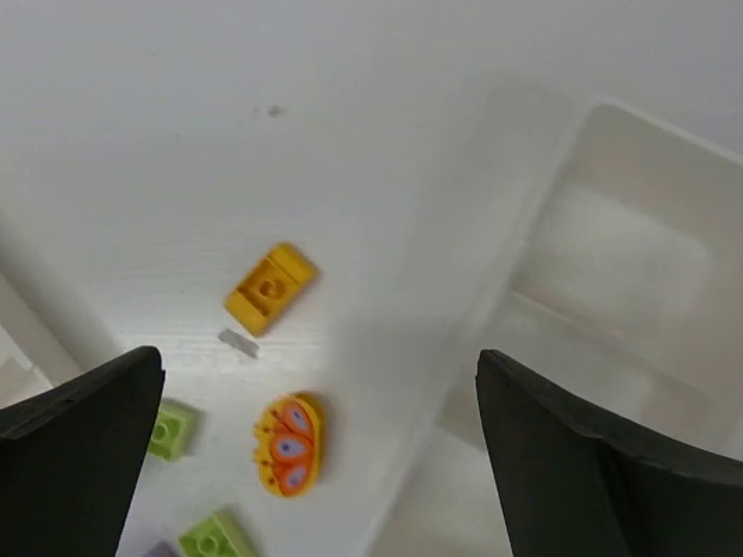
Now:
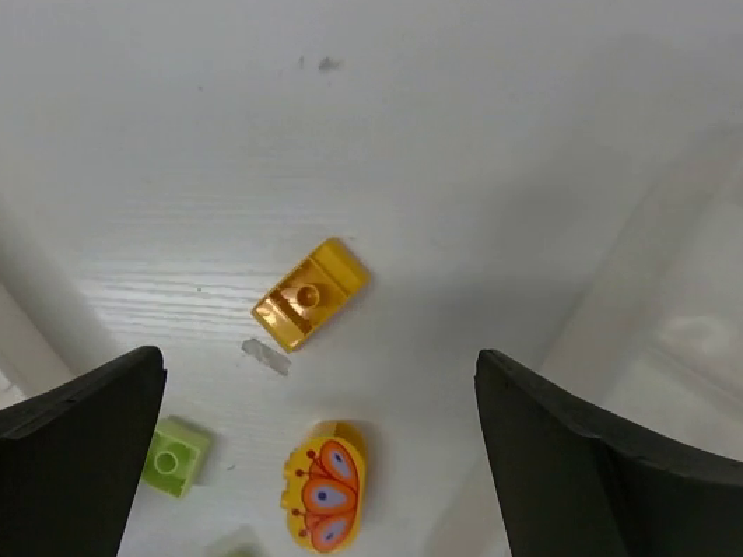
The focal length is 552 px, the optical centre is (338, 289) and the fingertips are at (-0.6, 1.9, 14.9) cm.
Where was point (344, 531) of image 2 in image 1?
[305, 475]
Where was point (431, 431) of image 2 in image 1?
[375, 393]
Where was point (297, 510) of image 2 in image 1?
[266, 461]
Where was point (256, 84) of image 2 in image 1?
[222, 130]
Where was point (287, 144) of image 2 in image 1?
[247, 175]
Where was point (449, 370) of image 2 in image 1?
[386, 343]
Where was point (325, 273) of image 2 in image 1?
[280, 270]
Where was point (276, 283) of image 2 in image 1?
[242, 279]
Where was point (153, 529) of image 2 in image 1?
[149, 494]
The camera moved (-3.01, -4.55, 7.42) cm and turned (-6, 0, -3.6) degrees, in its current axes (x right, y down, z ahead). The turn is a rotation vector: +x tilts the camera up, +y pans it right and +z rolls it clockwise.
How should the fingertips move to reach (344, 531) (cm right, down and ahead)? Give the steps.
In image 1: (305, 475)
Lens distortion: small
Corrected for the turn = (305, 475) rotated by (6, 0, 3.6) degrees = (296, 410)
Disparity in y = 410 - 531 = -121 px
Pixels from centre = 410 - 289 = 121 px
Depth = (focal length * move down - pixels from centre * move ahead) / disparity = (552 * (-4.55) - 121 * 7.42) / (-121) = (-2511.6 - 897.82) / (-121) = -3409.42 / (-121) = 28.2 cm
Right of the camera = (x - centre x) * depth / focal length = (344 - 338) * 28.2 / 552 = 0.3 cm
Down from the camera = (y - centre y) * depth / focal length = (531 - 289) * 28.2 / 552 = 12.4 cm
Offset = (right, down, depth) - fingertips = (0.3, 12.4, 28.2) - (-0.6, 1.9, 14.9) = (0.9, 10.5, 13.3) cm
Between the fingers? no
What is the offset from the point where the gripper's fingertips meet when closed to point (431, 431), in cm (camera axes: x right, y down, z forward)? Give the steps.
In image 1: (375, 393)
Lens distortion: small
Corrected for the turn = (375, 393) rotated by (6, 0, 3.6) degrees = (370, 336)
Disparity in y = 336 - 431 = -95 px
Pixels from centre = 336 - 289 = 47 px
Depth = (focal length * move down - pixels from centre * move ahead) / disparity = (552 * (-4.55) - 47 * 7.42) / (-95) = (-2511.6 - 348.74) / (-95) = -2860.34 / (-95) = 30.1 cm
Right of the camera = (x - centre x) * depth / focal length = (431 - 338) * 30.1 / 552 = 5.1 cm
Down from the camera = (y - centre y) * depth / focal length = (431 - 289) * 30.1 / 552 = 7.7 cm
Offset = (right, down, depth) - fingertips = (5.1, 7.7, 30.1) - (-0.6, 1.9, 14.9) = (5.7, 5.8, 15.2) cm
Between the fingers? no
